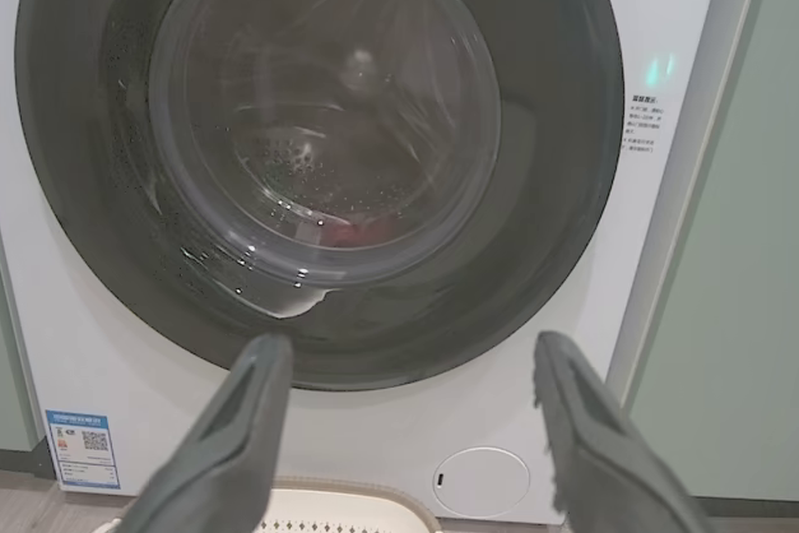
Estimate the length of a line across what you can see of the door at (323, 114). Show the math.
Actual size ≈ 48.9 cm
Opposite edges: (22, 114), (622, 114)
Size in the image = 622 - 22 = 600 px
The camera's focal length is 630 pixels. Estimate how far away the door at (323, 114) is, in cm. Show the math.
Depth = focal length * actual size / size in the image = 630 * 48.9 / 600 = 51.3 cm
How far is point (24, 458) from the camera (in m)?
0.73
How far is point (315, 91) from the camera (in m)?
0.56
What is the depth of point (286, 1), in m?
0.52
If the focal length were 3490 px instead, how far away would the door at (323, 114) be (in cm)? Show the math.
Depth = focal length * actual size / size in the image = 3490 * 48.9 / 600 = 284.4 cm
